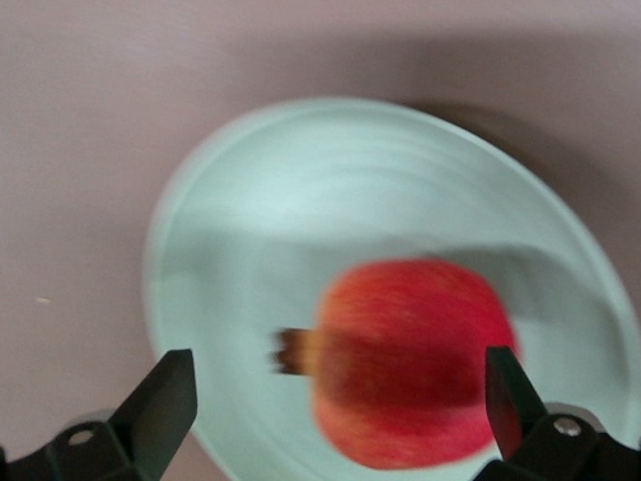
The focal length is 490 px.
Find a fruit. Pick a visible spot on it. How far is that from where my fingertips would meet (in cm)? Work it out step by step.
Where the fingertips would meet: pixel (340, 357), depth ~ 16.4 cm
Fruit: pixel (408, 381), depth ~ 16.6 cm
Forward = object depth - fingertip depth = 16.6 - 16.4 = 0.2 cm
Right of the fingertips ~ 2.3 cm
Down from the fingertips ~ 0.9 cm
Distance = sqrt(forward**2 + right**2 + down**2) = sqrt(0.2**2 + 2.3**2 + 0.9**2) = 2.5 cm
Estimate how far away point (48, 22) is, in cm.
27.6
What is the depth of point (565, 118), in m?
0.189
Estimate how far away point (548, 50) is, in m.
0.186
